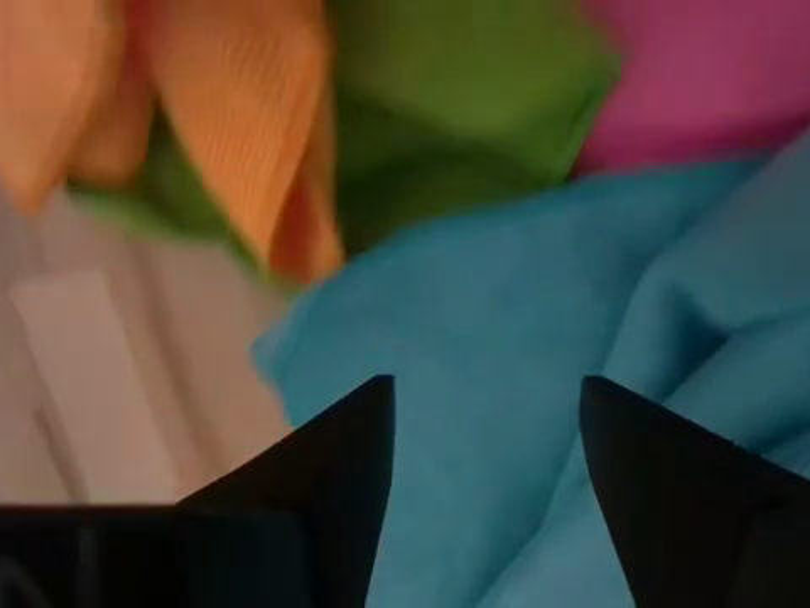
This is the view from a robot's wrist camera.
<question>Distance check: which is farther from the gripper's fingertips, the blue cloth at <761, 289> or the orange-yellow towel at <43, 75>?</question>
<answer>the orange-yellow towel</answer>
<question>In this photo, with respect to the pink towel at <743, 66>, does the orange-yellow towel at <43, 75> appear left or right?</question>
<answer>left</answer>
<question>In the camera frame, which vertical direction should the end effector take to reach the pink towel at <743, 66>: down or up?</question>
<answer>up</answer>
